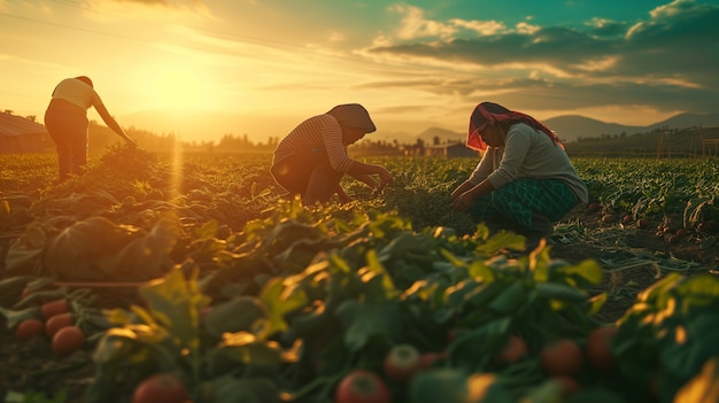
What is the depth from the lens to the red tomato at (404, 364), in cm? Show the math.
Opposite edges: (384, 362), (420, 362)
True size across the line of sight: about 10.4 cm
Size in the image = 420 - 384 = 36 px
Focal length: about 530 px
Depth = focal length * true size / size in the image = 530 * 10.4 / 36 = 153.1 cm
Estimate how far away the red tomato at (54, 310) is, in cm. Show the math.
Opposite edges: (41, 313), (67, 303)
True size across the line of sight: about 14.2 cm
Size in the image = sqrt((67 - 41)^2 + (313 - 303)^2) = 28 px
Depth = focal length * true size / size in the image = 530 * 14.2 / 28 = 268.8 cm
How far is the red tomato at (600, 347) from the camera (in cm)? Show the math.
Opposite edges: (608, 326), (602, 369)
True size across the line of sight: about 13.3 cm
Size in the image = sqrt((608 - 602)^2 + (369 - 326)^2) = 43 px
Depth = focal length * true size / size in the image = 530 * 13.3 / 43 = 163.9 cm
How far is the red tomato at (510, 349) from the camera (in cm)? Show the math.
Opposite edges: (521, 337), (504, 362)
True size across the line of sight: about 9.1 cm
Size in the image = sqrt((521 - 504)^2 + (362 - 337)^2) = 30 px
Depth = focal length * true size / size in the image = 530 * 9.1 / 30 = 160.8 cm
